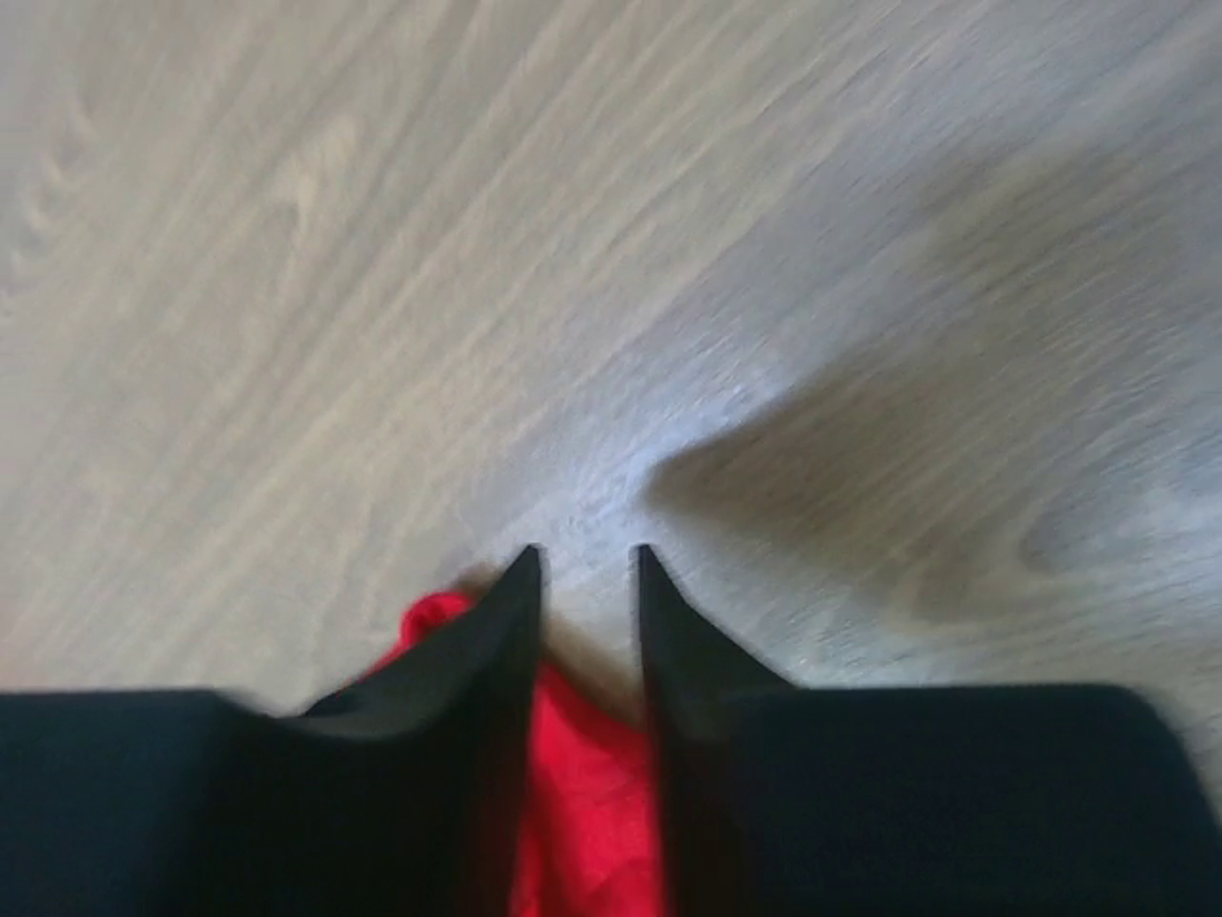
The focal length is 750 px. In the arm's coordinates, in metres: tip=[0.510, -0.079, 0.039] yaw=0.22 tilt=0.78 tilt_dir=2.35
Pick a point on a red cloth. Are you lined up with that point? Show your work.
Red cloth: at (587, 841)
Spot straight below the gripper: (638, 527)
Offset right in the image ≈ -0.013 m
Offset up in the image ≈ -0.085 m
Image right, in the arm's axes = (cos(yaw), sin(yaw)) = (cos(0.22), sin(0.22)) = (0.976, 0.218)
Image up, in the arm's axes = (-sin(yaw), cos(yaw)) = (-0.218, 0.976)
Move = offset right · image right + offset up · image up = -0.013 · (0.976, 0.218) + (-0.085) · (-0.218, 0.976) = (0.006, -0.086) m
New position = tip + move = (0.510, -0.079) + (0.006, -0.086) = (0.516, -0.165) m
Length of the move = √(0.006² + (-0.086)²) = 0.086 m
Lined up (within 0.02 m)? 0.086 ≥ 0.02, so no
